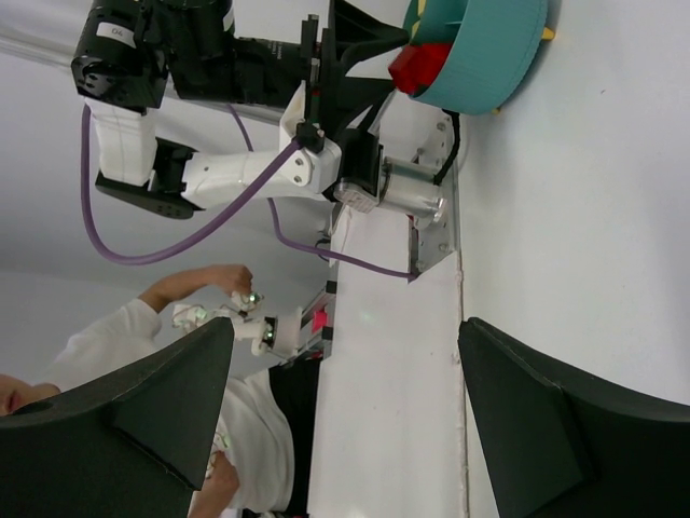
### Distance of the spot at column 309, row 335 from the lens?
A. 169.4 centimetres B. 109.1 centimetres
B

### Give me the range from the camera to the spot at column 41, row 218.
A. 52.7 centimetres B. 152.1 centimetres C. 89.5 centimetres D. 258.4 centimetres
B

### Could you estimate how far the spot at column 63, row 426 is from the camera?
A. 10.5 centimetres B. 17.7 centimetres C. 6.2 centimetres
C

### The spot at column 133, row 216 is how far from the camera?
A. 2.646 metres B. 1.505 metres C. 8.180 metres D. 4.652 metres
B

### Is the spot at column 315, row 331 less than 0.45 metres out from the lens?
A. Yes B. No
B

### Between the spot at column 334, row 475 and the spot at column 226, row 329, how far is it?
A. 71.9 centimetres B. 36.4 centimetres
A

